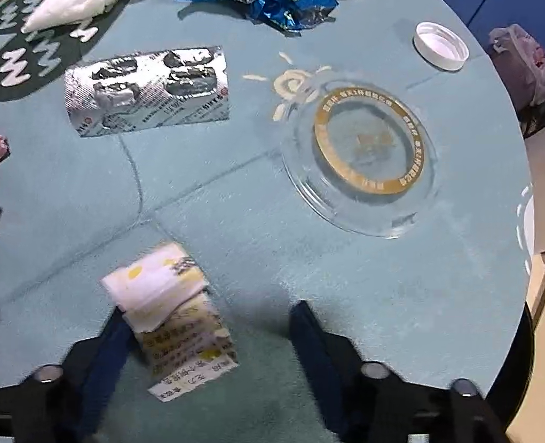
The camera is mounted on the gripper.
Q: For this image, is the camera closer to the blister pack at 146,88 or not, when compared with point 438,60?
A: Yes.
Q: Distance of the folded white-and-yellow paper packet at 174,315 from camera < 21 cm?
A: Yes.
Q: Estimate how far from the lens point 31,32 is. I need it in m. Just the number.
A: 0.152
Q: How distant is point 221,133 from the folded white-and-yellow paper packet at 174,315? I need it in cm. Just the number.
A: 8.3
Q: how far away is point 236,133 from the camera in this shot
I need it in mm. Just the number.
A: 145
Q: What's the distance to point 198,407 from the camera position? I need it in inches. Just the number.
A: 4.3
